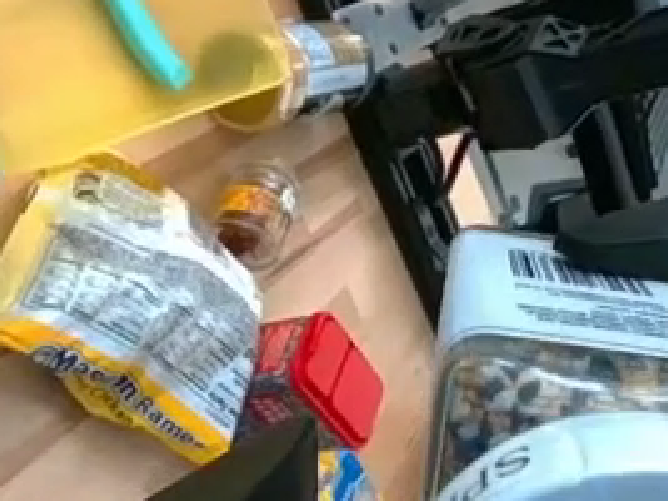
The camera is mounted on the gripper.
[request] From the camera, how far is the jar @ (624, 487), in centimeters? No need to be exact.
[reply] Close to 6 cm.
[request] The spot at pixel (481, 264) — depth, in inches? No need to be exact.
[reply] The spot at pixel (481, 264) sits about 5 in away.
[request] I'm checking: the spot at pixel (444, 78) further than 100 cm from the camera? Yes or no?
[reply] no
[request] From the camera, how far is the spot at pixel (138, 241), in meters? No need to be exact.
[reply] Somewhere near 0.37 m.
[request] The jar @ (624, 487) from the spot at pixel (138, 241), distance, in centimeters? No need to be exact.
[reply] The distance is about 33 cm.
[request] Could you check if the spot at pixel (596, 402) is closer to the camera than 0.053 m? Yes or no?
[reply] no
